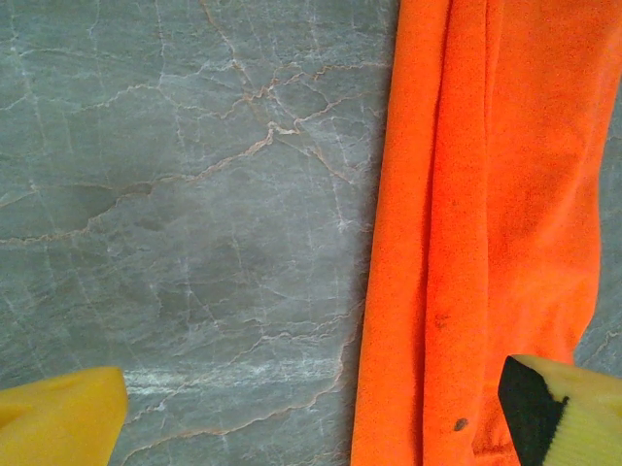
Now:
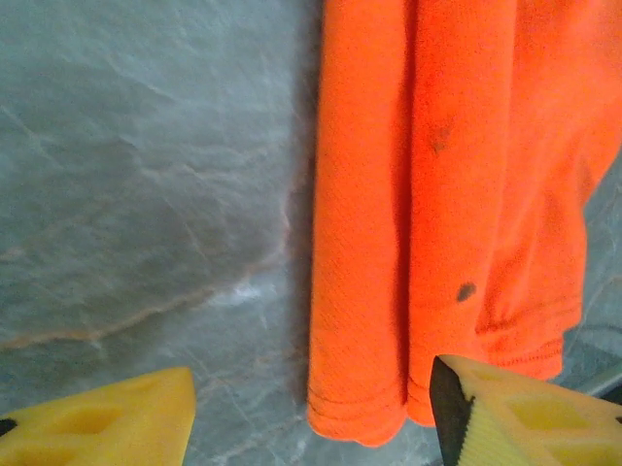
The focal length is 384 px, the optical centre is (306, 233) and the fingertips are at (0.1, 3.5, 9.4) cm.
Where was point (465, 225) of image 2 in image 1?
[458, 378]
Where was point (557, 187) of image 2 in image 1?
[543, 341]
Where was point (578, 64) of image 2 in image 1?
[543, 266]
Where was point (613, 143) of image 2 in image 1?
[588, 308]
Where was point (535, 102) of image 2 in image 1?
[515, 289]
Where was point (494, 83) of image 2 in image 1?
[474, 294]
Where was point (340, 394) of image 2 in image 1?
out of view
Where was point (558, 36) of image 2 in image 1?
[529, 244]
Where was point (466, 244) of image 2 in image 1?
[460, 391]
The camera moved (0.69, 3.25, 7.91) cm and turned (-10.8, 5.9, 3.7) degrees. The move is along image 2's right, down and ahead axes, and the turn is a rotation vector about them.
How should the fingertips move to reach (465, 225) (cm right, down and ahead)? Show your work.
Same point in image 1: (458, 378)
Lens distortion: small
Corrected for the turn = (458, 378) rotated by (10.8, -5.9, -3.7) degrees = (414, 289)
Parallax in y = 289 − 225 = 64 px
Pixels from centre = 289 − 233 = 56 px
Depth = (focal length × move down − pixels from centre × move ahead) ÷ parallax = (384 × 3.25 − 56 × 7.91) ÷ 64 = (1248 − 442.96) ÷ 64 = 805.04 ÷ 64 = 12.6 cm
Right of the camera = (x − centre x) × depth ÷ focal length = (465 − 306) × 12.6 ÷ 384 = 5.2 cm
Down from the camera = (y − centre y) × depth ÷ focal length = (225 − 233) × 12.6 ÷ 384 = -0.3 cm
From the fingertips = (right, down, depth) − fingertips = (5.2, -0.3, 12.6) − (0.1, 3.5, 9.4) = (5.1, -3.8, 3.2) cm
Between the fingers? no
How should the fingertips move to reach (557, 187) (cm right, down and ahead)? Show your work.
Same point in image 1: (543, 341)
Lens distortion: small
Corrected for the turn = (543, 341) rotated by (10.8, -5.9, -3.7) degrees = (489, 249)
Parallax in x = 489 − 557 = -68 px
Pixels from centre = 489 − 306 = 183 px
Depth = (focal length × move right − pixels from centre × move ahead) ÷ parallax = (384 × 0.69 − 183 × 7.91) ÷ (-68) = (264.96 − 1447.53) ÷ (-68) = -1182.57 ÷ (-68) = 17.4 cm
Right of the camera = (x − centre x) × depth ÷ focal length = (557 − 306) × 17.4 ÷ 384 = 11.4 cm
Down from the camera = (y − centre y) × depth ÷ focal length = (187 − 233) × 17.4 ÷ 384 = -2.1 cm
From the fingertips = (right, down, depth) − fingertips = (11.4, -2.1, 17.4) − (0.1, 3.5, 9.4) = (11.3, -5.6, 8.0) cm
Between the fingers? no
